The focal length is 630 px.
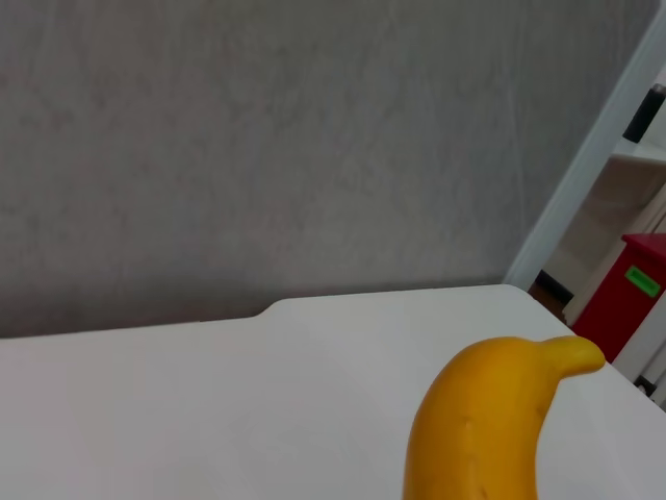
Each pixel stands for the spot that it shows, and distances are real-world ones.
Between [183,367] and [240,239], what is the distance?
133 millimetres

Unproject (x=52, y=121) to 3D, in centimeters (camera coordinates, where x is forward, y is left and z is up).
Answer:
(43.8, 18.7, 9.0)

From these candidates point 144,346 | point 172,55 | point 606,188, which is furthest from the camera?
point 606,188

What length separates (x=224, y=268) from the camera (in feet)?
2.00

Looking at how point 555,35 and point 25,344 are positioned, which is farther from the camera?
point 555,35

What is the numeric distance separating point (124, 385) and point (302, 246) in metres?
0.22

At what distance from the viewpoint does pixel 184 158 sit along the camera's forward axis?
1.661ft

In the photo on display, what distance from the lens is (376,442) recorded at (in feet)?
1.71

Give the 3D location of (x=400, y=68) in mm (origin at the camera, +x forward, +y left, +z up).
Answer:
(538, -63, 156)

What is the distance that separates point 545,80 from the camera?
637 mm

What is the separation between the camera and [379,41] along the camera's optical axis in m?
0.51

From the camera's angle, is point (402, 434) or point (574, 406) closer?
point (402, 434)

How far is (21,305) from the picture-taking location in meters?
0.53

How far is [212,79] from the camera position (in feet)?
1.54

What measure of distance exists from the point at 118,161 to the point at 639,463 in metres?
0.54

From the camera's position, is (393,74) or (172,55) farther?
(393,74)

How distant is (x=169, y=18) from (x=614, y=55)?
0.47 m

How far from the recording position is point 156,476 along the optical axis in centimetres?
43.3

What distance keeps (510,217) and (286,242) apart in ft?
0.99

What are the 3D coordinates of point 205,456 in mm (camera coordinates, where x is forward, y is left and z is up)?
(460, 87, -147)

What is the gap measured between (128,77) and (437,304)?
1.450ft

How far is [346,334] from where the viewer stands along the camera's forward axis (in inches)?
24.66

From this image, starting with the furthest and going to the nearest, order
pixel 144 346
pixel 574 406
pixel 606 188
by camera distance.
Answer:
pixel 606 188 > pixel 574 406 > pixel 144 346
